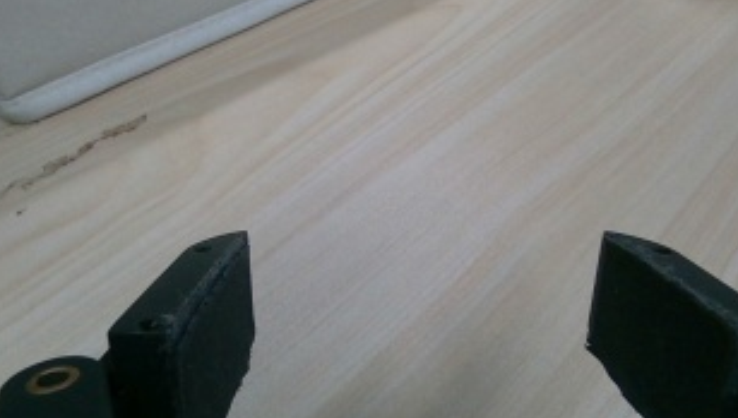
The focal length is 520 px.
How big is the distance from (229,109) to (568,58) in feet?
0.49

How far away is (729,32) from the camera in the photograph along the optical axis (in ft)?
0.84

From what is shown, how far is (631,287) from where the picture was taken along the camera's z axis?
8.8cm

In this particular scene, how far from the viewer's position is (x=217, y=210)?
6.80 inches

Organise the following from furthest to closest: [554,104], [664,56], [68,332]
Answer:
1. [664,56]
2. [554,104]
3. [68,332]

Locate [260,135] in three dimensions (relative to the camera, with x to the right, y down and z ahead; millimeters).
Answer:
(-40, -27, 194)

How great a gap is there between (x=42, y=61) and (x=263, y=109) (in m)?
0.07

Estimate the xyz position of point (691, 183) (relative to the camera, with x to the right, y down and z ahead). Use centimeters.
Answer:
(12.2, -1.0, 19.5)

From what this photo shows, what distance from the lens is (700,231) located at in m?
0.18

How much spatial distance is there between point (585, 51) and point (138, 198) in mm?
198

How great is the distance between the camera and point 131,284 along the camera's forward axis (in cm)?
15.5

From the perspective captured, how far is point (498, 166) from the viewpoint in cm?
19.3

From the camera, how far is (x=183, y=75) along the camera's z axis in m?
0.21

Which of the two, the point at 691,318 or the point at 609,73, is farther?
the point at 609,73

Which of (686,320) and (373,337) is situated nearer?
(686,320)

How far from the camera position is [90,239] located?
0.16 m

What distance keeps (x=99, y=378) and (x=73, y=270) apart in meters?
0.11

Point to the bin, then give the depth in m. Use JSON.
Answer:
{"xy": [109, 15], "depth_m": 0.188}
